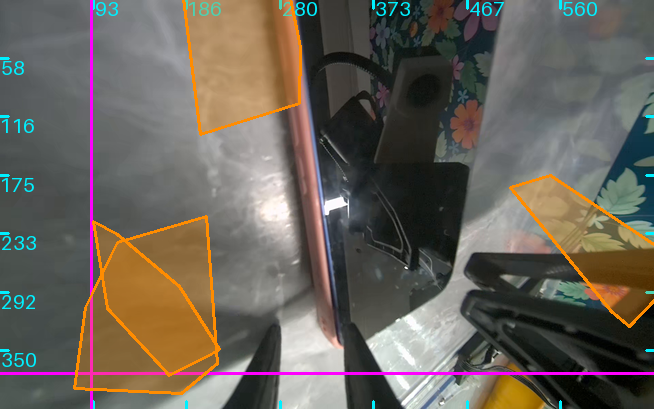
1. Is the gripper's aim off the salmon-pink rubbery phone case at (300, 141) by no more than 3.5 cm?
Nope
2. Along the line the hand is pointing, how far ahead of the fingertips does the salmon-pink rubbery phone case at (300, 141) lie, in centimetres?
0.6 cm
